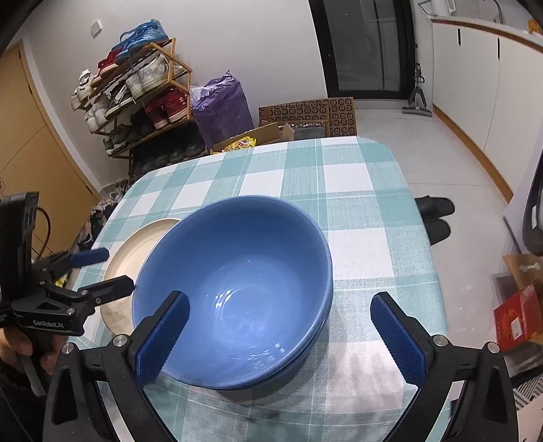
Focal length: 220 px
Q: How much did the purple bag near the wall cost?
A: The photo doesn't show what the bag cost, so I can't tell.
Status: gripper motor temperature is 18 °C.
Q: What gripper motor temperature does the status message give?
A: The status message gives a gripper motor temperature of 18 °C.
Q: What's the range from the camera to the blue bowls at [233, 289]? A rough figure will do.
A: 24cm
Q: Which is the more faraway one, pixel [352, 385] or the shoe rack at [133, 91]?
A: The shoe rack at [133, 91]
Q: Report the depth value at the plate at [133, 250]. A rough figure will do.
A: 33cm
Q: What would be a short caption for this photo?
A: Blue bowl on a checked tablecloth
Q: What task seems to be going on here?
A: Handling a bowl and plate with grippers
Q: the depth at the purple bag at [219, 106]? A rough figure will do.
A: 81cm
